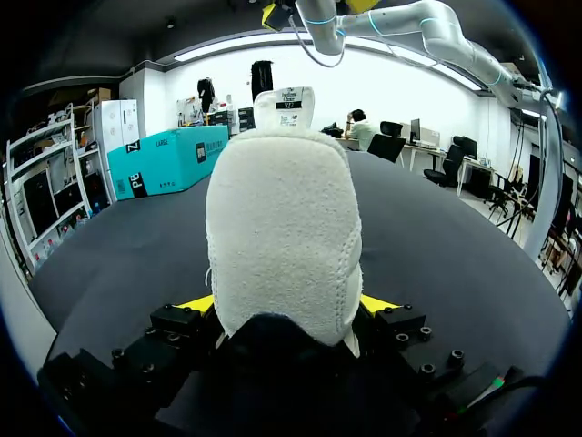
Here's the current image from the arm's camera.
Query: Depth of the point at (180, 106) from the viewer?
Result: Roughly 8.8 feet from the viewpoint.
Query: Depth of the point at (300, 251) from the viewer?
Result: Roughly 0.2 feet from the viewpoint.
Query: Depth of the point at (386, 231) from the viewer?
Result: Roughly 0.7 feet from the viewpoint.
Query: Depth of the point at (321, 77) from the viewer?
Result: Roughly 8.1 feet from the viewpoint.
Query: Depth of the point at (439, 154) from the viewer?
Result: Roughly 7.8 feet from the viewpoint.
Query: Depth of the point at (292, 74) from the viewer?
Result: Roughly 8.0 feet from the viewpoint.
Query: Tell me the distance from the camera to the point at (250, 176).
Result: It's about 0.2 feet away.
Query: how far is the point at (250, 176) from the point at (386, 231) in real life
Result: Straight line: 0.7 feet.
